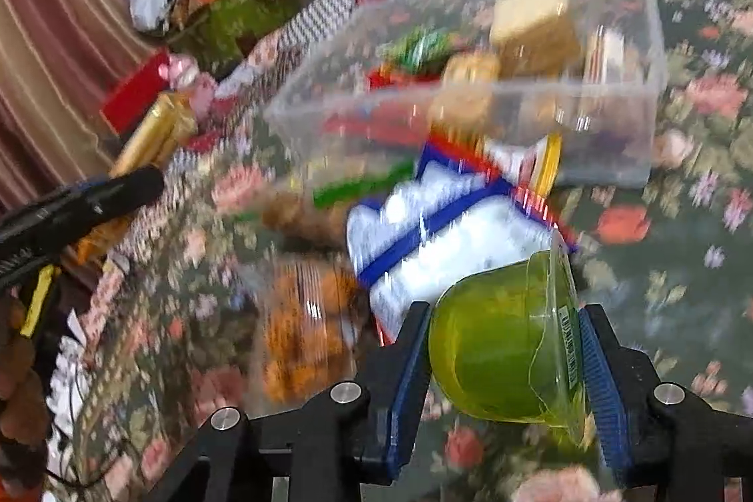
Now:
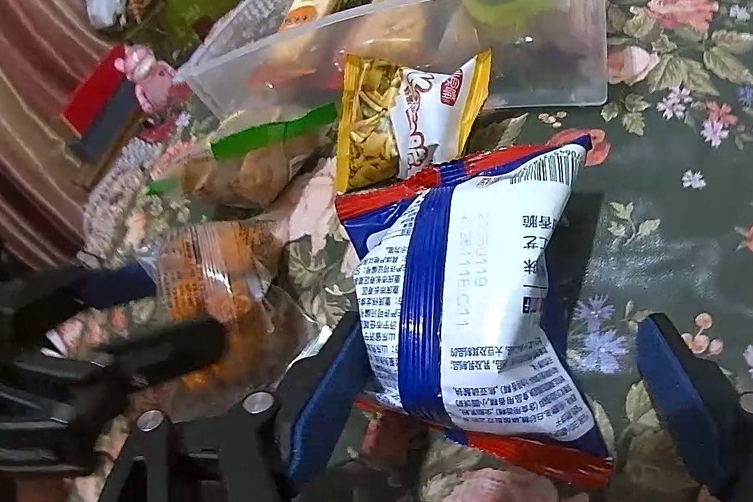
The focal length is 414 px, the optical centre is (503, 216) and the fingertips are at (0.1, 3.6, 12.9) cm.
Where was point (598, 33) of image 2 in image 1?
[648, 127]
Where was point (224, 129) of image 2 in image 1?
[315, 179]
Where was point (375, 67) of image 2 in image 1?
[458, 138]
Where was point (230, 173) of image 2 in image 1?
[319, 217]
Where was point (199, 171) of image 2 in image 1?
[285, 209]
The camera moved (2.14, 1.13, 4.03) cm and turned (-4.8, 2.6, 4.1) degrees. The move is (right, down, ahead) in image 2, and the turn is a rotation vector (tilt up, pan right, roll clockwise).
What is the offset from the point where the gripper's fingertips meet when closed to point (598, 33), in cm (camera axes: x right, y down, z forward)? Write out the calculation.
Same point in image 1: (648, 127)
Lens distortion: too large to triangulate
Depth by eye ≈ 15.4 cm
Right of the camera ≈ 3.9 cm
Down from the camera ≈ -7.5 cm
From the fingertips = (right, down, depth) − fingertips = (3.9, -7.5, 15.4) − (0.1, 3.6, 12.9) = (3.8, -11.1, 2.5) cm
Between the fingers? no
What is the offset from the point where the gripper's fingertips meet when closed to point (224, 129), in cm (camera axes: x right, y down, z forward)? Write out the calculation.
Same point in image 1: (315, 179)
Lens distortion: too large to triangulate
Depth by eye ≈ 17.1 cm
Right of the camera ≈ -14.1 cm
Down from the camera ≈ -4.4 cm
From the fingertips = (right, down, depth) − fingertips = (-14.1, -4.4, 17.1) − (0.1, 3.6, 12.9) = (-14.2, -8.0, 4.2) cm
Between the fingers? no
